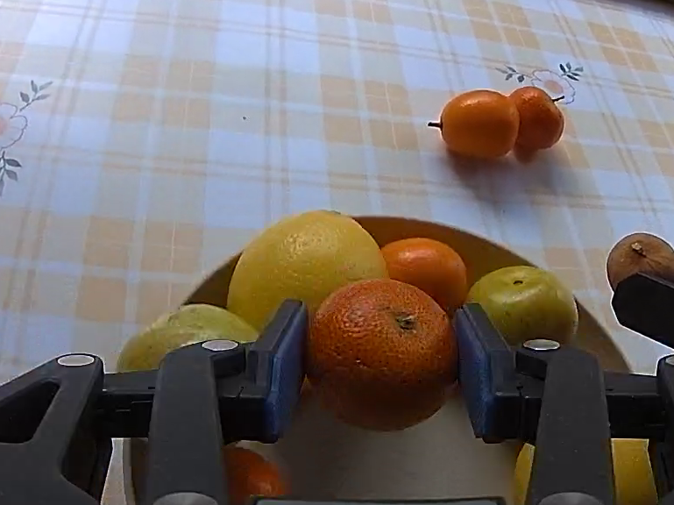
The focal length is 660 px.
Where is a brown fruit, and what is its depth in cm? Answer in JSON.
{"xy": [382, 350], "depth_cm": 12.8}
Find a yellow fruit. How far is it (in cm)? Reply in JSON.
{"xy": [193, 322], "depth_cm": 17.4}
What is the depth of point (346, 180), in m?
0.309
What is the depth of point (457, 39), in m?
0.411
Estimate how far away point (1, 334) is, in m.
0.211
